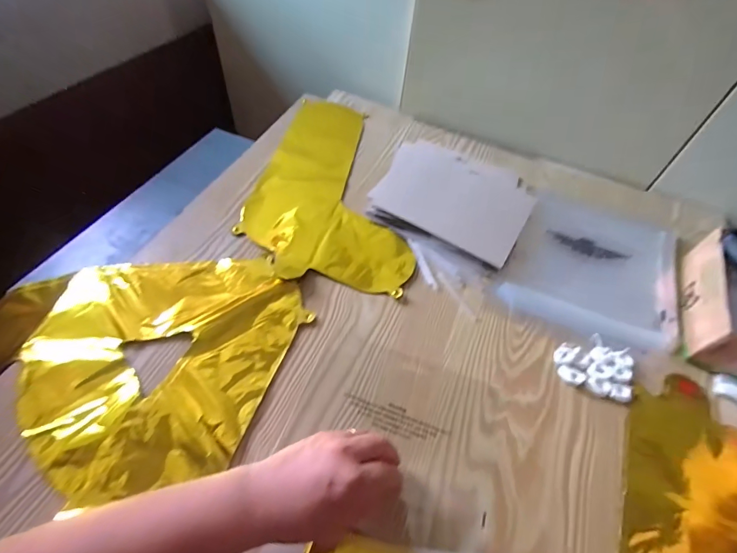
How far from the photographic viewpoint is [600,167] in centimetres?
69.2

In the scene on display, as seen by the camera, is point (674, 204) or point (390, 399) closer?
point (390, 399)

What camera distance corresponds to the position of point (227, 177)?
0.581 m

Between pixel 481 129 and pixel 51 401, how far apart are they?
29.73 inches

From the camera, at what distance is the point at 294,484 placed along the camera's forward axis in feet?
0.905

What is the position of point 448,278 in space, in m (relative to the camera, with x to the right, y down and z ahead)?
(0.105, 0.002, 0.502)

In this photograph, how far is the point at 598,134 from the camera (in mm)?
678

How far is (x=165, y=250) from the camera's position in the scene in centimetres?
49.8

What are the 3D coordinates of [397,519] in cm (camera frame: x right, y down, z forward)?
(2.5, 21.4, 33.5)

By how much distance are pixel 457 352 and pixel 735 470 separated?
30.3 centimetres

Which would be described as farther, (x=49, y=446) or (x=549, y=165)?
(x=549, y=165)

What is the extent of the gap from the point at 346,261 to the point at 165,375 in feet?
0.806

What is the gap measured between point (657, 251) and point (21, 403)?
80.4 centimetres

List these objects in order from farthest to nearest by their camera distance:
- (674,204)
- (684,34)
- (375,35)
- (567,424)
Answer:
(375,35), (674,204), (684,34), (567,424)

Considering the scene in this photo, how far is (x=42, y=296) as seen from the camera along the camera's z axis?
0.459 meters

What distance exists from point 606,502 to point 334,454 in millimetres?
271

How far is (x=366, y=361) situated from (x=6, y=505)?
336 millimetres

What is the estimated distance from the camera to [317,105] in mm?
715

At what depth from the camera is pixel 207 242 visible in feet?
1.685

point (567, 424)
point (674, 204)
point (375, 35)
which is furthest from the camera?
point (375, 35)

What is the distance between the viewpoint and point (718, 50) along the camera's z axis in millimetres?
556

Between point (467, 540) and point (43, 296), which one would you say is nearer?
point (467, 540)

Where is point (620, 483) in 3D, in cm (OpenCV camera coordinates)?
(24.3, 20.0, 36.9)
